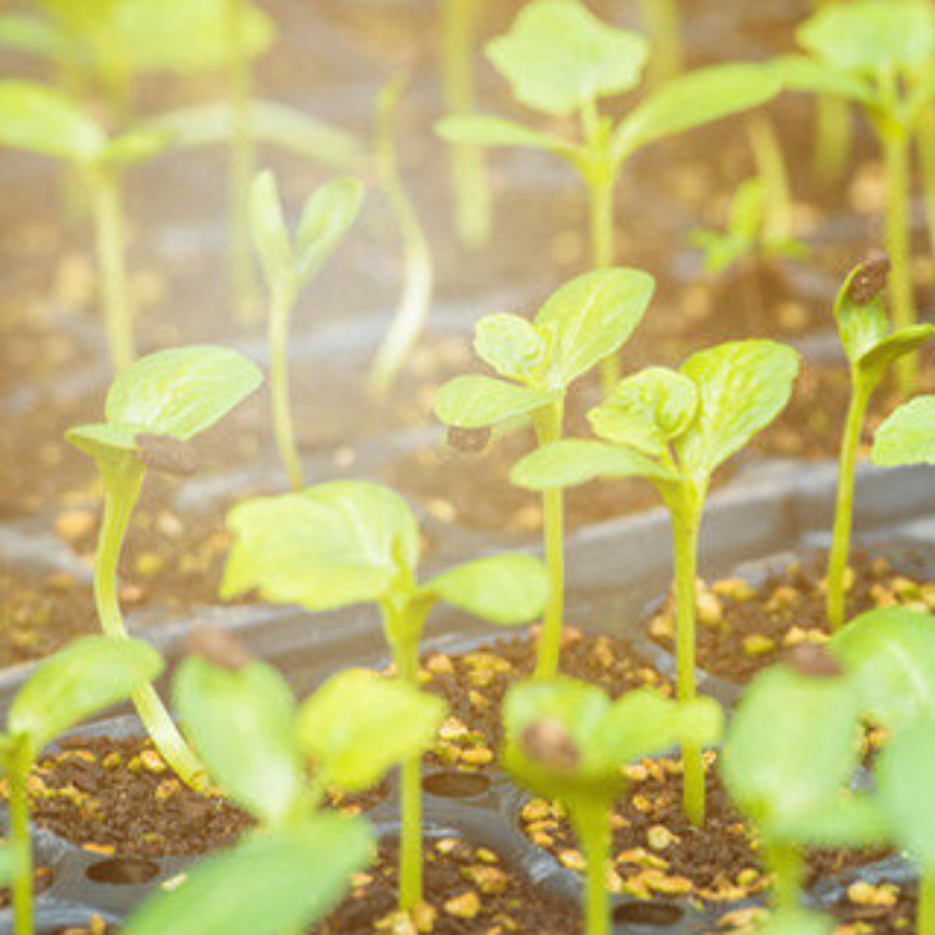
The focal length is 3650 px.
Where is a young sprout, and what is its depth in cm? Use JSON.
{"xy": [679, 463], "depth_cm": 51.5}
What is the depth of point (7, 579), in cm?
60.3
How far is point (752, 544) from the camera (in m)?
0.613
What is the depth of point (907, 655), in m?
0.451
